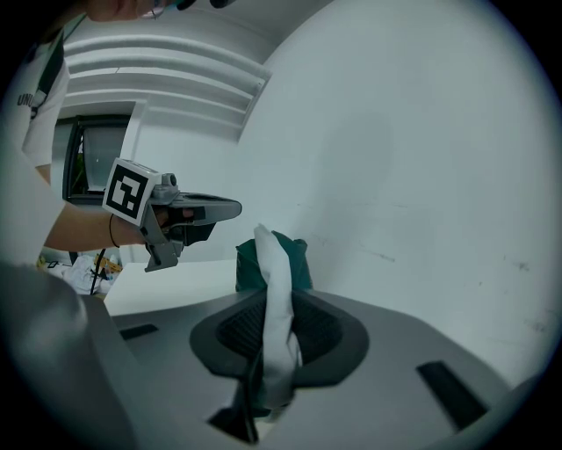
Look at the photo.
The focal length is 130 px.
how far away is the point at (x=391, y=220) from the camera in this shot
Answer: 21.3 centimeters.
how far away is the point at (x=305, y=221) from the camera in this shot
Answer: 40.9 centimeters.
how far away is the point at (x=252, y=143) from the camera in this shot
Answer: 77.6 centimeters.
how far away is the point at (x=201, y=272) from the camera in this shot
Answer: 46.5 centimeters.
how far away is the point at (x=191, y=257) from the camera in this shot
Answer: 100.8 centimeters.
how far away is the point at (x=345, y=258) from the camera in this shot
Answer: 29.2 centimeters.
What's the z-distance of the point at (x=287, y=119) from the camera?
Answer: 49.0 centimeters.
